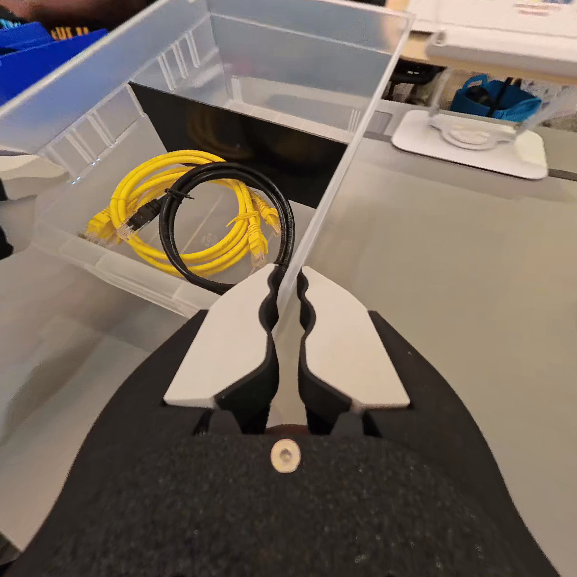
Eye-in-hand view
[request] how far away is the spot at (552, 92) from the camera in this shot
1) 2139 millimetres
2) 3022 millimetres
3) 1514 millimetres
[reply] 3
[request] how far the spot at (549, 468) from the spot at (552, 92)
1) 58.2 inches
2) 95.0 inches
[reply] 2
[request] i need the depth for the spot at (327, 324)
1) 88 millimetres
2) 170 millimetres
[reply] 1
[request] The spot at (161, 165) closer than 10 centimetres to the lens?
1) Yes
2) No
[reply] 2
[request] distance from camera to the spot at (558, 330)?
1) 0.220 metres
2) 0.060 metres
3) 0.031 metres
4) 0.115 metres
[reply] 1
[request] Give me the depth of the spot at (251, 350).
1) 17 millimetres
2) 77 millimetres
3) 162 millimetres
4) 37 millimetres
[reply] 2
